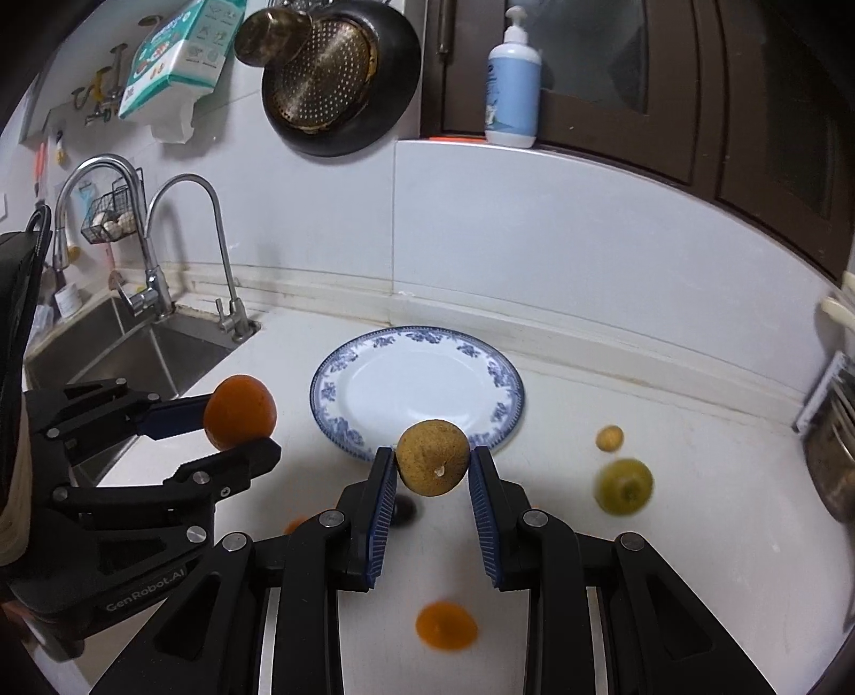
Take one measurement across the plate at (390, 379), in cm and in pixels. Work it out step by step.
Actual size ≈ 21.6 cm
Edge pixels: (310, 401), (520, 380)
Size in pixels = √((520 - 310)² + (401 - 380)²) = 211 px
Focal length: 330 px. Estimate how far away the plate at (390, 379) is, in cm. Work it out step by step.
Depth = focal length · actual size / size in pixels = 330 · 21.6 / 211 = 33.8 cm
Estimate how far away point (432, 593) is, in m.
0.180
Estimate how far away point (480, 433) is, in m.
0.286
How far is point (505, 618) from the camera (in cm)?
16.4
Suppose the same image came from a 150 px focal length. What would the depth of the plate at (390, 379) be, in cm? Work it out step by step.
Depth = focal length · actual size / size in pixels = 150 · 21.6 / 211 = 15.4 cm
